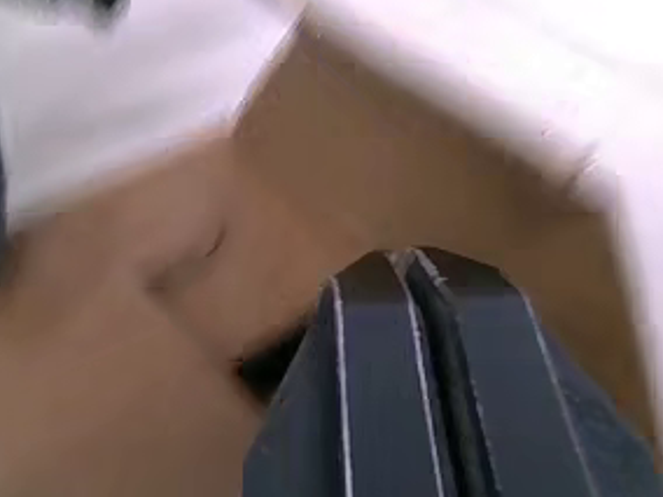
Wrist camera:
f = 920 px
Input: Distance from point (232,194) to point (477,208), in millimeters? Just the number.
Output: 46
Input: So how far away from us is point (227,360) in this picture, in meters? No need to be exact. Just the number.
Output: 0.13
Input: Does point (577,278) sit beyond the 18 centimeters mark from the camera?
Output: no
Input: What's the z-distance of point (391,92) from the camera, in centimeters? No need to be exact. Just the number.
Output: 13
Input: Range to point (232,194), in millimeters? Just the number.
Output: 151
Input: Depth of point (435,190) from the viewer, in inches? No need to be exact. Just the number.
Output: 5
